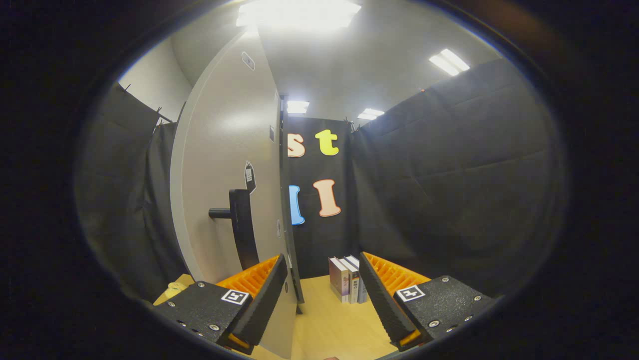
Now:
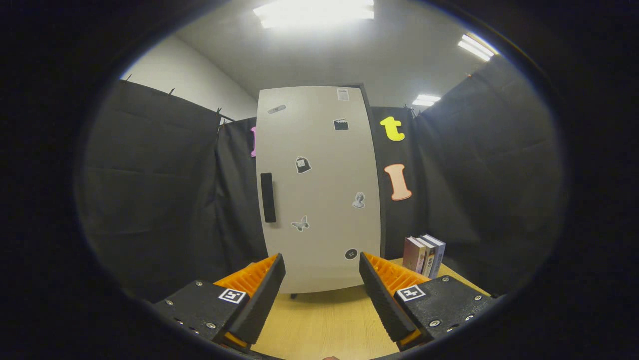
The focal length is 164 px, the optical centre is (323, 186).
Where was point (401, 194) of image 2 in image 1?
[329, 210]
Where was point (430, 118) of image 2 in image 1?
[368, 133]
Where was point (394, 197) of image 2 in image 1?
[322, 213]
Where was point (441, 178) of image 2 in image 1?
[372, 194]
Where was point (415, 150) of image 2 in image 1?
[348, 165]
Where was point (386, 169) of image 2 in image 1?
[315, 184]
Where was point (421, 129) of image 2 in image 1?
[357, 144]
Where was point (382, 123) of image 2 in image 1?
[317, 135]
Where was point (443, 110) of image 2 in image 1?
[382, 125]
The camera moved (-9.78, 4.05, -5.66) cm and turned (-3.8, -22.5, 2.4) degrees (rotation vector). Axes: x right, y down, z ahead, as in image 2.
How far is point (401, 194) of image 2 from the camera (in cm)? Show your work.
Match in image 1: (329, 210)
Lens distortion: too large to triangulate
Depth ≈ 110.5 cm
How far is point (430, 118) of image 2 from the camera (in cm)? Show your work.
Match in image 1: (368, 133)
Lens distortion: too large to triangulate
Depth ≈ 99.1 cm
